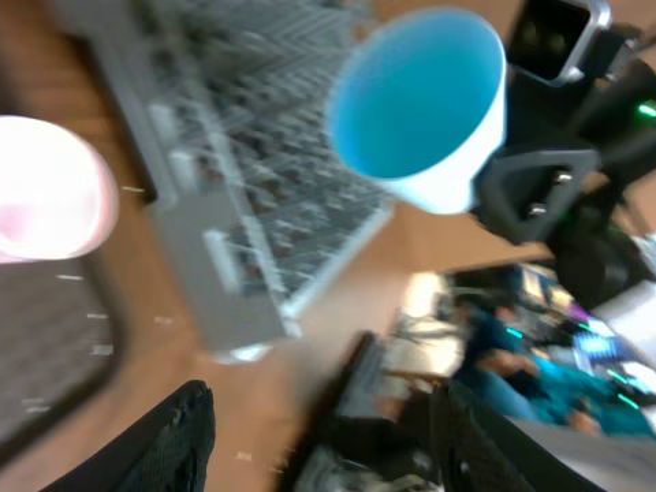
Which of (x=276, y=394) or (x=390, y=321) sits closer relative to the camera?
(x=276, y=394)

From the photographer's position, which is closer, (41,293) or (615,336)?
(41,293)

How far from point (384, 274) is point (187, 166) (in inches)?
21.09

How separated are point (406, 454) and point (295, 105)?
0.458 metres

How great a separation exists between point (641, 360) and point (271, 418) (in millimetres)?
349

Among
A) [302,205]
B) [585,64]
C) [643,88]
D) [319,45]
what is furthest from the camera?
[319,45]

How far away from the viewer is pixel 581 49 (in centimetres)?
24.1

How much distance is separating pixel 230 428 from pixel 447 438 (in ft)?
1.282

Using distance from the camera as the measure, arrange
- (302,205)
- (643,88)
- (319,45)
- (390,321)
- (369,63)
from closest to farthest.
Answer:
(369,63) < (643,88) < (302,205) < (319,45) < (390,321)

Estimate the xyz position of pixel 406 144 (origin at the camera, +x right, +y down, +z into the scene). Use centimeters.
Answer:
(3.9, -5.0, 22.0)

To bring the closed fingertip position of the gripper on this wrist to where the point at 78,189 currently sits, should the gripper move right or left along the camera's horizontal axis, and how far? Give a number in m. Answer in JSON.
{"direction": "left", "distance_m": 0.144}

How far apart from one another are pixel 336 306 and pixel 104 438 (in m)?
0.382

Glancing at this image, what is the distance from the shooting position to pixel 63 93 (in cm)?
34.6

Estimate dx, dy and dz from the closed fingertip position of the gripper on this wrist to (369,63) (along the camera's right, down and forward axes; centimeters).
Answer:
(2.3, -12.2, 12.0)

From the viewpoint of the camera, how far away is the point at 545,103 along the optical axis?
0.262 meters

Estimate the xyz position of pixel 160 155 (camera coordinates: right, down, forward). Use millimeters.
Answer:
(-138, -75, 363)

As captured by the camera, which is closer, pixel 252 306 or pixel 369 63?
pixel 369 63

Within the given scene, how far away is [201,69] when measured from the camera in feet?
1.531

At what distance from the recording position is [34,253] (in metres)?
0.223

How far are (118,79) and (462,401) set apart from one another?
369mm

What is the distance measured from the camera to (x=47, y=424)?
0.288 metres

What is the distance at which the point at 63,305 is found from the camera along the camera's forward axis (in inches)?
12.31

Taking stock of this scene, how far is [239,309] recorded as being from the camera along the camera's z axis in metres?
0.392

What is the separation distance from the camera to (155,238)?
0.395 m

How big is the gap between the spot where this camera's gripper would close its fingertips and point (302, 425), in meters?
0.472

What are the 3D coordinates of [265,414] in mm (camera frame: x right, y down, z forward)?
(-68, 183, 479)

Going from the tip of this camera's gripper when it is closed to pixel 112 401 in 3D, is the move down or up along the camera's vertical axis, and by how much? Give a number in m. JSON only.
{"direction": "down", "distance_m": 0.084}
